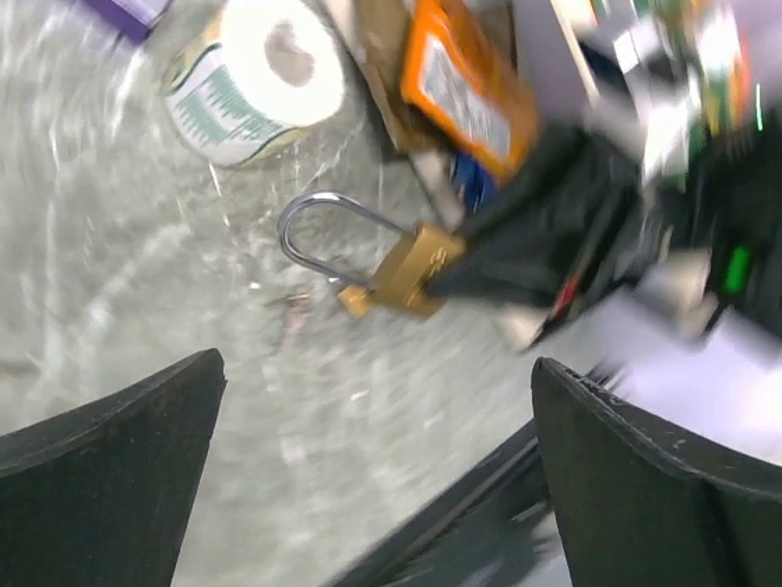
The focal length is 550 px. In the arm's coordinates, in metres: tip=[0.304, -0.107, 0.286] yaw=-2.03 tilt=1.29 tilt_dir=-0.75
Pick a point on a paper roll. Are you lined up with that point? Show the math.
Paper roll: pixel (257, 80)
Going straight down, the gripper lands at: (79, 413)
Offset right in the picture: about 0.046 m
Offset up in the picture: about 0.216 m
Picture right, in the arm's axes = (cos(yaw), sin(yaw)) = (cos(-2.03), sin(-2.03)) = (-0.443, -0.896)
Picture up, in the arm's axes = (-sin(yaw), cos(yaw)) = (0.896, -0.443)
Move = offset right * picture right + offset up * picture up = 0.046 * (-0.443, -0.896) + 0.216 * (0.896, -0.443) = (0.173, -0.137) m
New position = tip + move = (0.304, -0.107) + (0.173, -0.137) = (0.477, -0.244) m
Length of the move = sqrt(0.173^2 + (-0.137)^2) = 0.221 m
Lined up (within 0.02 m)? 0.221 >= 0.02, so no
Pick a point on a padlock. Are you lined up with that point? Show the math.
Padlock: pixel (425, 249)
Going straight down, the gripper lands at: (79, 413)
Offset right in the picture: about 0.106 m
Offset up in the picture: about 0.087 m
Picture right, in the arm's axes = (cos(yaw), sin(yaw)) = (cos(-2.03), sin(-2.03)) = (-0.443, -0.896)
Picture up, in the arm's axes = (-sin(yaw), cos(yaw)) = (0.896, -0.443)
Move = offset right * picture right + offset up * picture up = 0.106 * (-0.443, -0.896) + 0.087 * (0.896, -0.443) = (0.031, -0.134) m
New position = tip + move = (0.304, -0.107) + (0.031, -0.134) = (0.335, -0.241) m
Length of the move = sqrt(0.031^2 + (-0.134)^2) = 0.138 m
Lined up (within 0.02 m)? 0.138 >= 0.02, so no
